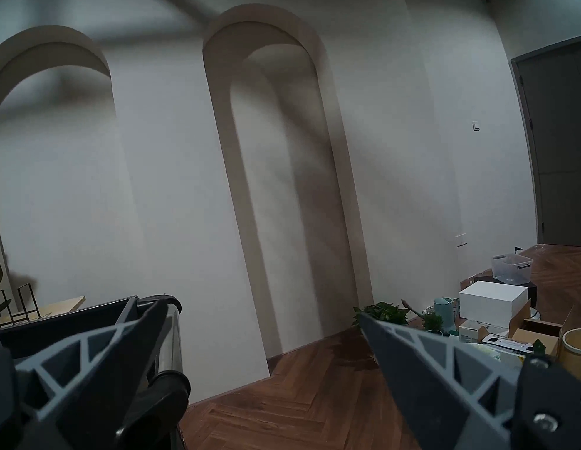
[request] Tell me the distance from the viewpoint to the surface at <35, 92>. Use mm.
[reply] 1291 millimeters
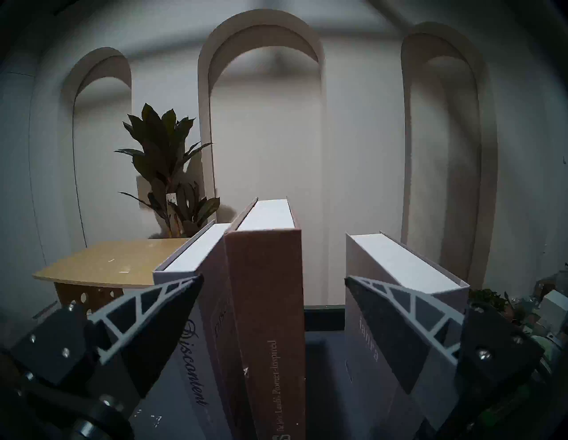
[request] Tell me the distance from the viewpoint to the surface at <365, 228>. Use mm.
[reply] 1397 millimeters
